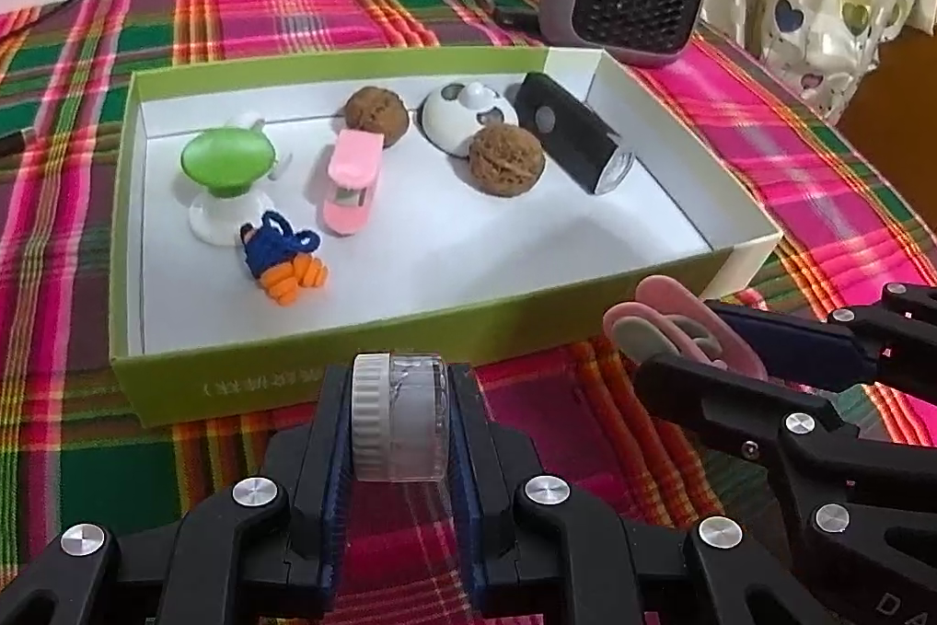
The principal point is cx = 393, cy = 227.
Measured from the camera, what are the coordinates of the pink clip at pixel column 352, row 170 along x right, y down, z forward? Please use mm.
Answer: (-15, -23, 199)
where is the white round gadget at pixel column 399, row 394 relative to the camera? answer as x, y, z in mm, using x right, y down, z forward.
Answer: (0, 29, 103)
